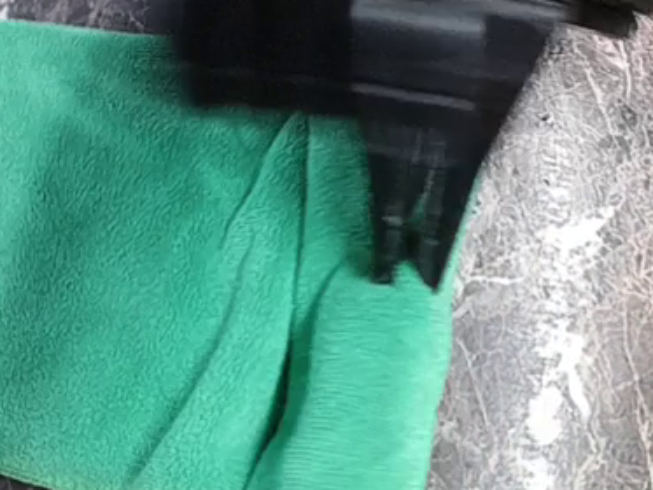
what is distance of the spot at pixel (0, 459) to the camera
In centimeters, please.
15.6 centimeters.
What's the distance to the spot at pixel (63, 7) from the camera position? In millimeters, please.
228 millimeters.
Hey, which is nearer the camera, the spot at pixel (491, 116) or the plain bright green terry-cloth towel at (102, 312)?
The spot at pixel (491, 116).
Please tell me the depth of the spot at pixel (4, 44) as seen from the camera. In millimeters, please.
195 millimeters.
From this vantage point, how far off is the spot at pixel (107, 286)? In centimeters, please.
17.4 centimeters.
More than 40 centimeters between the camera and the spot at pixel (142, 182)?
Nope.
